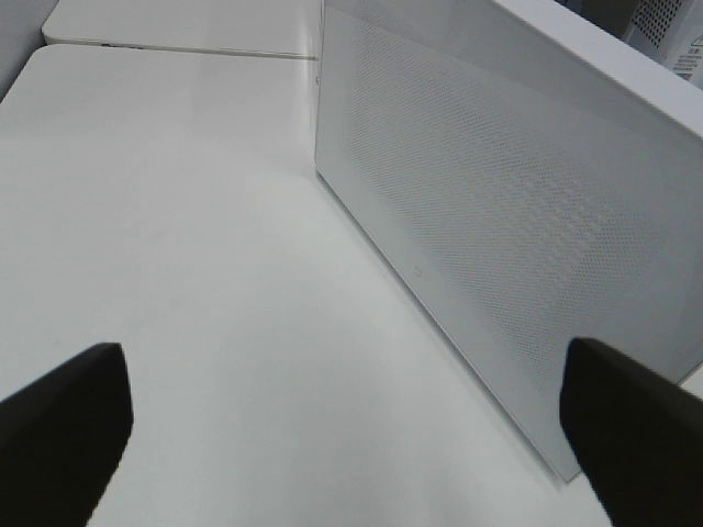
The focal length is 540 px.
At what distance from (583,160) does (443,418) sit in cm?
20.9

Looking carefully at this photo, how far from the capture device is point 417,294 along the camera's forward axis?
443 mm

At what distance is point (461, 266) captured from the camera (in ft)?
1.210

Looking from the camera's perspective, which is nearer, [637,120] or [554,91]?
[637,120]

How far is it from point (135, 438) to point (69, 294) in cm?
13.7

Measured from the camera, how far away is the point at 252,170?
21.18 inches

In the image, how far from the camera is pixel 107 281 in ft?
1.433

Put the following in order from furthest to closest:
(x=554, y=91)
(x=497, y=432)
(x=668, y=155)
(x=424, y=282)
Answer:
(x=424, y=282) → (x=497, y=432) → (x=554, y=91) → (x=668, y=155)

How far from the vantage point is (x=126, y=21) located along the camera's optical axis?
28.12 inches

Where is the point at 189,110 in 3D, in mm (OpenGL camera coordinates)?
(-175, 142, -597)

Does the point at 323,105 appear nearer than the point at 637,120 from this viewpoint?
No

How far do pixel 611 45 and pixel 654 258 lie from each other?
0.315 ft

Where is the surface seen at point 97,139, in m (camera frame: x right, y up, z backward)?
(-0.255, 0.101, -0.553)

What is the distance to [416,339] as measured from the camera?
0.419 metres

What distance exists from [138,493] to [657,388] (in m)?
0.326

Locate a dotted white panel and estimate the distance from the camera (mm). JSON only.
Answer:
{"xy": [515, 220], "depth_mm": 307}

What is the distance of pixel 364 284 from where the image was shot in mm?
452

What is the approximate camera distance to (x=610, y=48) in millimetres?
241
